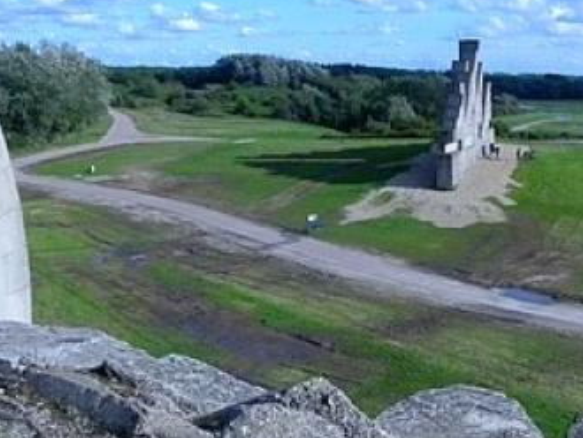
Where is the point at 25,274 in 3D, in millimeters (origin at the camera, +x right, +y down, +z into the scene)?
(-3017, 633, 11261)

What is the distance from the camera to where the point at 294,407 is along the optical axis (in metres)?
3.75

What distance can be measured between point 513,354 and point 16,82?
46788mm

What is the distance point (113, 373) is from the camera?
16.1ft

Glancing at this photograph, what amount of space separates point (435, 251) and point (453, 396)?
29.1 meters

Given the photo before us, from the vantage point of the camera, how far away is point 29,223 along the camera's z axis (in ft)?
121

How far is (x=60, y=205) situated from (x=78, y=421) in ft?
124

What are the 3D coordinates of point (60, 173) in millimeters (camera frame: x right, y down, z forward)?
(-11760, -2292, 50537)

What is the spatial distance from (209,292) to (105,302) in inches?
125

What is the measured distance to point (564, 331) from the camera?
2559 cm

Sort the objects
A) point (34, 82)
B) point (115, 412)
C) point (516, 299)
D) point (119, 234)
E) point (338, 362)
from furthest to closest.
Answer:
point (34, 82)
point (119, 234)
point (516, 299)
point (338, 362)
point (115, 412)

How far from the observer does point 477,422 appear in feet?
15.8

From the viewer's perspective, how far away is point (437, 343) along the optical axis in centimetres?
2418

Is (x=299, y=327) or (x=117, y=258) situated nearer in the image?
(x=299, y=327)

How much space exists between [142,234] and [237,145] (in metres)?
24.1

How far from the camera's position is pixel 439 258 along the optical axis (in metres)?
33.2

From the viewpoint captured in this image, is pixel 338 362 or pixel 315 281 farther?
pixel 315 281

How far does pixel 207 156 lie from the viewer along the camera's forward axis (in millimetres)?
54446

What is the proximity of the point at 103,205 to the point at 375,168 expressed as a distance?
1225 centimetres

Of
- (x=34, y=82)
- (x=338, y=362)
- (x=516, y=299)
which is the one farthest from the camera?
(x=34, y=82)

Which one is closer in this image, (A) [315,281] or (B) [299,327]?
(B) [299,327]

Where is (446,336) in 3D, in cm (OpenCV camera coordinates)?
(374, 285, 2482)

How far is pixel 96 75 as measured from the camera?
6956cm
